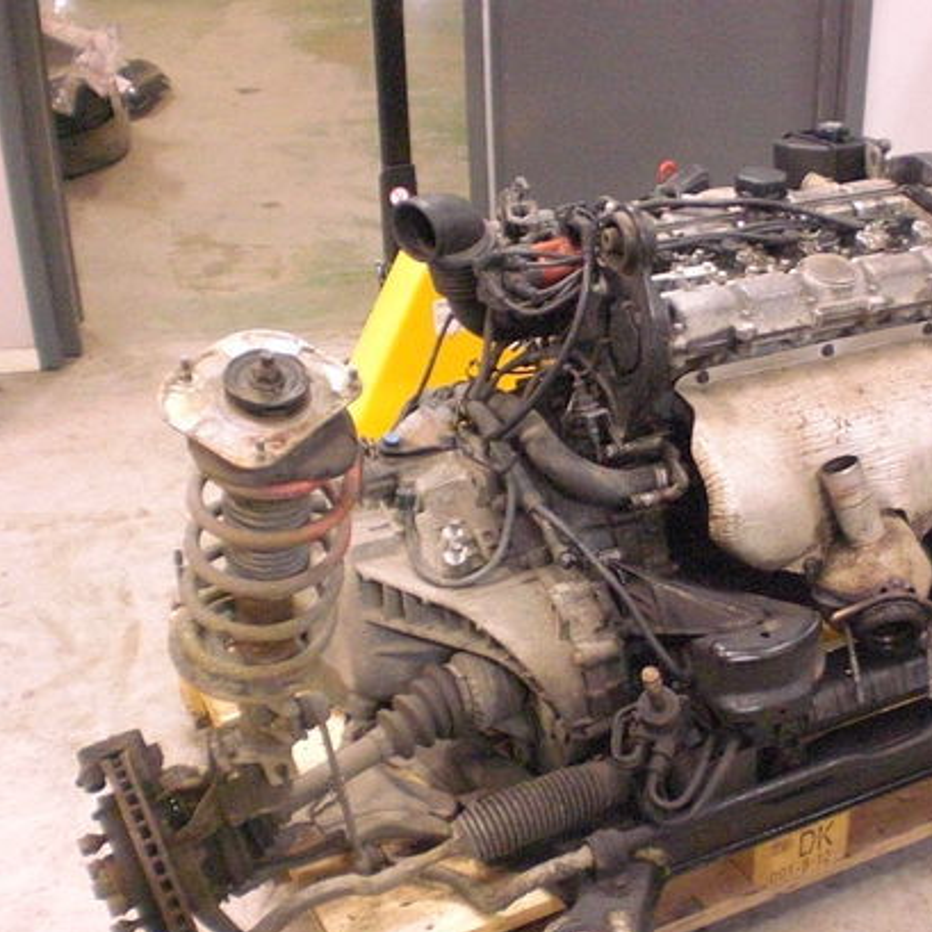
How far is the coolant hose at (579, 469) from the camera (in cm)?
184.0
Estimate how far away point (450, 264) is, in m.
1.726
